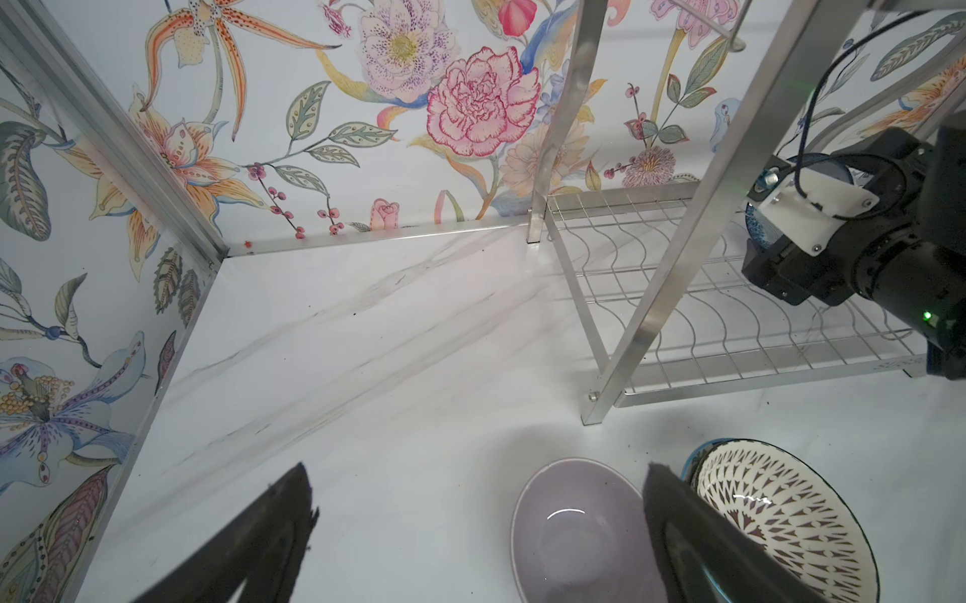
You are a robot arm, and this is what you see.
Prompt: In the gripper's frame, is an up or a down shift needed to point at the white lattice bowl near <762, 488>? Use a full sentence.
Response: In the end effector's frame, pointing straight at the white lattice bowl near <762, 488> requires the gripper to move down.

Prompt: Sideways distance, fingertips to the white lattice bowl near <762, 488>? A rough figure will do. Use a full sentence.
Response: Seen from the wrist camera, the white lattice bowl near <762, 488> is offset from the fingertips by 10 inches to the right.

